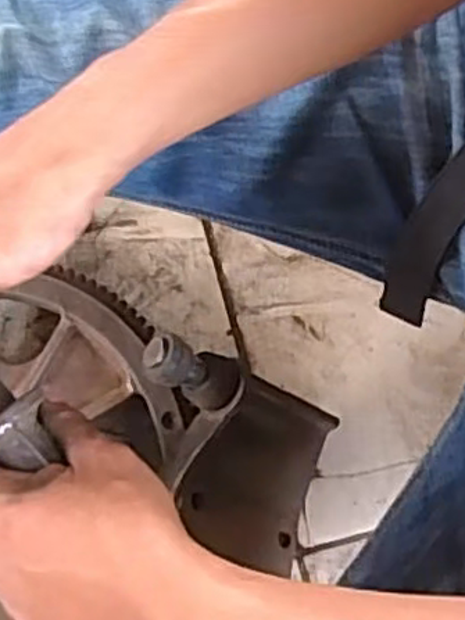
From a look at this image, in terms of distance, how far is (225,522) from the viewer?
0.563 m

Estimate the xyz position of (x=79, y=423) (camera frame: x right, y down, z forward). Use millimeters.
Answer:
(-70, 51, 383)

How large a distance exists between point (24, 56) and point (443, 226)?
0.245 meters

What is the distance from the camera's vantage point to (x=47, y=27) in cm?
44.5

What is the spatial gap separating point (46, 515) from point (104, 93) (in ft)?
0.556

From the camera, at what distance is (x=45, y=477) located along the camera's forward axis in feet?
1.176

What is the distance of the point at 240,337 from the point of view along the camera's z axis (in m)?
0.640

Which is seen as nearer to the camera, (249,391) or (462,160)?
(462,160)

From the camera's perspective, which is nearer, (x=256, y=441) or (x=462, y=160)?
(x=462, y=160)

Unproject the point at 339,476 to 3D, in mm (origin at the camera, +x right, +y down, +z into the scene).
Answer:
(75, 116, 622)

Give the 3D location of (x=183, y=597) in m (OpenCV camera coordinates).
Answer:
(-0.018, 0.102, 0.319)

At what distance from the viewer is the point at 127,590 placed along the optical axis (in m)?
0.327

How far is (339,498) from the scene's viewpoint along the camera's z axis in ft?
2.026

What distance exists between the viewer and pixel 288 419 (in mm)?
588

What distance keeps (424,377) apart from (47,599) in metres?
0.375

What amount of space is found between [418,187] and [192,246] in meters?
0.266

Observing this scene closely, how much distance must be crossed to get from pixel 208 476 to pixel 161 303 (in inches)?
5.70

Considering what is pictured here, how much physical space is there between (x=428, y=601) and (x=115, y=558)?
0.378 ft

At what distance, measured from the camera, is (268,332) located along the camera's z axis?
643mm

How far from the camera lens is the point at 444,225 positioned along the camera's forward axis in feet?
1.332
